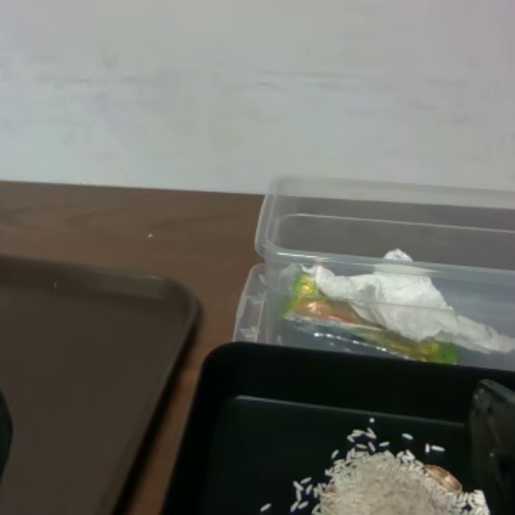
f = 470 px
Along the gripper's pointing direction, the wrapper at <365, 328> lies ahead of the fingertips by 8.4 in.
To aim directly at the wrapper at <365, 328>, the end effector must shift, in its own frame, down.
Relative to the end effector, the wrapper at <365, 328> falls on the right.
